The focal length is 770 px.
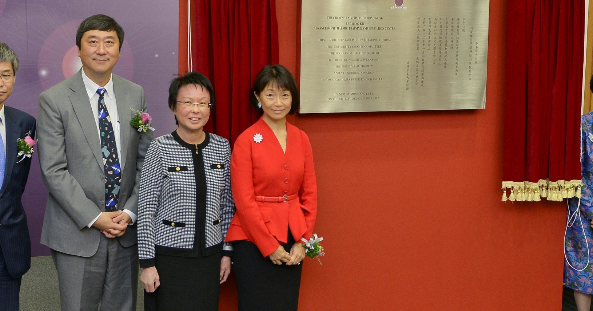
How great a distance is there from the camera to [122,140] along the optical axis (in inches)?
130

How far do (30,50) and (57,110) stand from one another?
1.59 m

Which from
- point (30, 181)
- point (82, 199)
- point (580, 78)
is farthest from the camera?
point (30, 181)

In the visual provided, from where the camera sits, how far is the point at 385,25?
3.54 m

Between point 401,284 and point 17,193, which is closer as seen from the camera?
point 17,193

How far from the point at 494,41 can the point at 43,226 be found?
2.28 m

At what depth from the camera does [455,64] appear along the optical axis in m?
3.69

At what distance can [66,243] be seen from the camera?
323 centimetres

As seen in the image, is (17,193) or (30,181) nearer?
(17,193)

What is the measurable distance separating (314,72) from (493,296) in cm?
153

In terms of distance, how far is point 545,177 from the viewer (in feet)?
12.7

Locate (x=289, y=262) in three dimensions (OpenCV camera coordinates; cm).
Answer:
(-3, 45, 331)

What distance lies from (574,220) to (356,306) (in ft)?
4.07

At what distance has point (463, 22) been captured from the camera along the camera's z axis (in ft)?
12.0

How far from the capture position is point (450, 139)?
12.5 ft

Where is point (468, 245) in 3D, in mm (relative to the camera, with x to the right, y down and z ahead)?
(864, 449, 3915)

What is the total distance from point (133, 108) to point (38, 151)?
0.43 meters

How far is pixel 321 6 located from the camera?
3.44m

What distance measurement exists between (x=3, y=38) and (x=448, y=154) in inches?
105

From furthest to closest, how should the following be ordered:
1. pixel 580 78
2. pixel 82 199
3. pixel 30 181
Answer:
pixel 30 181 > pixel 580 78 > pixel 82 199

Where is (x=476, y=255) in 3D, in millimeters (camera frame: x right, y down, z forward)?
(911, 501, 3941)

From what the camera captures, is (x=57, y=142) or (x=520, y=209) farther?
(x=520, y=209)

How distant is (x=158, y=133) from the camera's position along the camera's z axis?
4.85 metres
